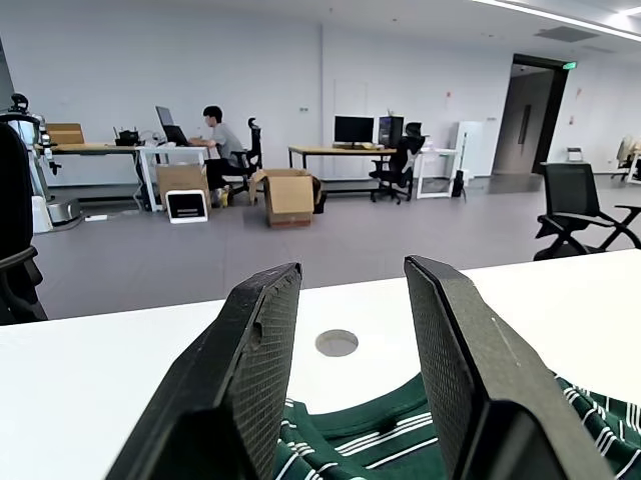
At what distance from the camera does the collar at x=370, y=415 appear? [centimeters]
About 26.9 cm from the camera.

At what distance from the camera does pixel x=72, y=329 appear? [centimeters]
About 38.2 cm from the camera.

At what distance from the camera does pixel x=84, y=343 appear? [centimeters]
About 35.9 cm from the camera.

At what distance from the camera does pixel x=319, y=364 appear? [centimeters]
About 34.3 cm from the camera.

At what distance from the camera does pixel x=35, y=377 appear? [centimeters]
About 30.9 cm from the camera.

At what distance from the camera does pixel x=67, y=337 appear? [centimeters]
About 36.8 cm from the camera.

